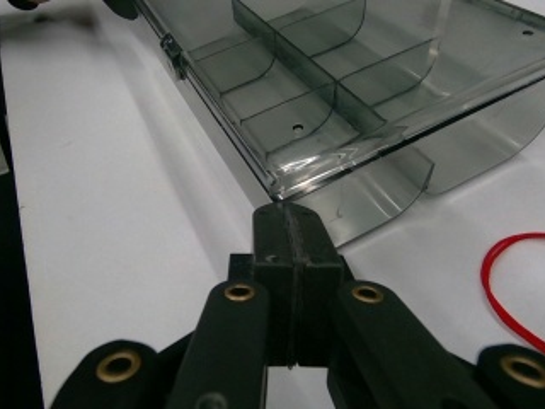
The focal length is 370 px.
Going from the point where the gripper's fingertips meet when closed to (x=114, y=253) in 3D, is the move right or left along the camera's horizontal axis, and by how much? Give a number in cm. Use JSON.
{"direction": "left", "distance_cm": 6.9}

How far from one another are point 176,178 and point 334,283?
0.416ft

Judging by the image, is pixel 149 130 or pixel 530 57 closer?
pixel 530 57

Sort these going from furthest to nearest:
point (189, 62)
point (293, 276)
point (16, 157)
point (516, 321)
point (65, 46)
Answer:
1. point (65, 46)
2. point (16, 157)
3. point (189, 62)
4. point (516, 321)
5. point (293, 276)

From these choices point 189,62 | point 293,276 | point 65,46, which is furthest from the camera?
point 65,46

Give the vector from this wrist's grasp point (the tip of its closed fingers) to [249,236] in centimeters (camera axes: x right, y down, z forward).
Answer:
(-1.0, 0.7, 4.3)

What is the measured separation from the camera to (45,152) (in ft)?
0.671

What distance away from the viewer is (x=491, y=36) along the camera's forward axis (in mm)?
161

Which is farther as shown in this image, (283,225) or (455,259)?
(455,259)

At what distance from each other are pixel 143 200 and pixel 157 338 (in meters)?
0.069

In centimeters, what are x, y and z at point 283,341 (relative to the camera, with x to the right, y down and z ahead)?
(0.2, 2.8, 7.6)

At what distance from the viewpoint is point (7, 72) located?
10.56 inches

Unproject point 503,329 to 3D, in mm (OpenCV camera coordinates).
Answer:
(74, 40, 124)

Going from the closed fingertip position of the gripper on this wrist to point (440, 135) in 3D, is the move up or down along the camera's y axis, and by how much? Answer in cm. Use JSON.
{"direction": "up", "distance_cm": 2.9}

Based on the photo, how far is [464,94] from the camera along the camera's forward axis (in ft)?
0.411

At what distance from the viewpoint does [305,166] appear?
0.363 feet

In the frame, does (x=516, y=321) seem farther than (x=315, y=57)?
No

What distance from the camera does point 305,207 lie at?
0.368 feet

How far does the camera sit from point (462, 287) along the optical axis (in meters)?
0.134

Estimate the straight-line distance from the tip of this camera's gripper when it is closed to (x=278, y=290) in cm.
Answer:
4.1

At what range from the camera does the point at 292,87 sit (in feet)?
0.687

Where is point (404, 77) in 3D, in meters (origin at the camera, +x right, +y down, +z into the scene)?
(0.067, -0.065, 0.194)

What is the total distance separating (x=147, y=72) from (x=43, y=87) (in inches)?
3.06

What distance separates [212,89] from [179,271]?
7.3 cm

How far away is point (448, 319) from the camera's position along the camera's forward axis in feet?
0.418

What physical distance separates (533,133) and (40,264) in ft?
0.713

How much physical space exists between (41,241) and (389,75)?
18.8 cm
